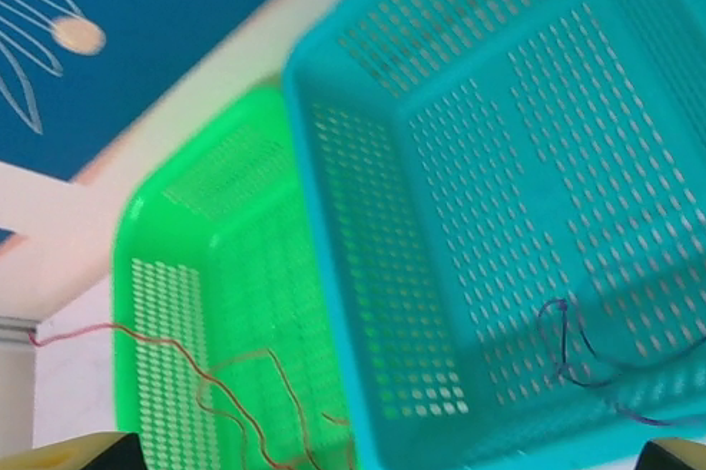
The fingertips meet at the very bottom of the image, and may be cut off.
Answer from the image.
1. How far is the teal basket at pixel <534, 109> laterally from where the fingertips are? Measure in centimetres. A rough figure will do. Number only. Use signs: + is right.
11
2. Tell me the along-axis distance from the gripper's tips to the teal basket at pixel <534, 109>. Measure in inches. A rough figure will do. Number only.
14
